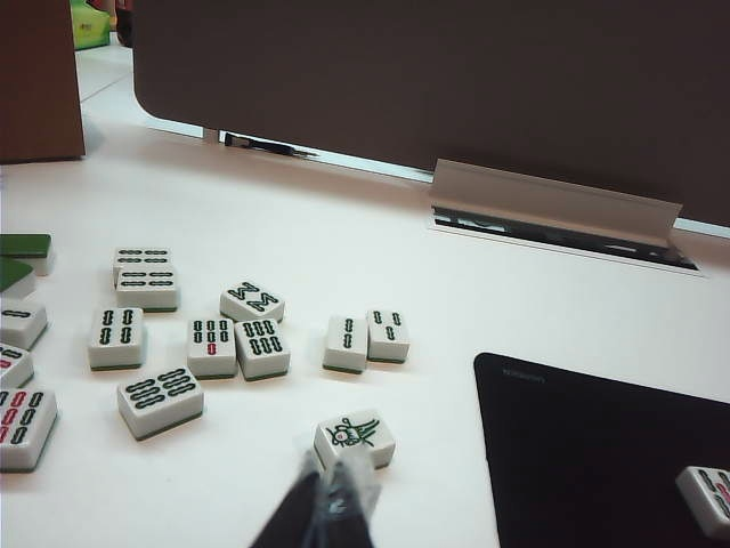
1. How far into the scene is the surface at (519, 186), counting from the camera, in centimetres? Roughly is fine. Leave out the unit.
74
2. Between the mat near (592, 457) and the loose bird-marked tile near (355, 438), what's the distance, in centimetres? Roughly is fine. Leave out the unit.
18
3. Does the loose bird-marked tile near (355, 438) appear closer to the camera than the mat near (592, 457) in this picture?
yep
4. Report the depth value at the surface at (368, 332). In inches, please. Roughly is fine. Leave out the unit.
17
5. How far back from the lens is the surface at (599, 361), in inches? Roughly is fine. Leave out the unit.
19
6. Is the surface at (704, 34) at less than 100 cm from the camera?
yep
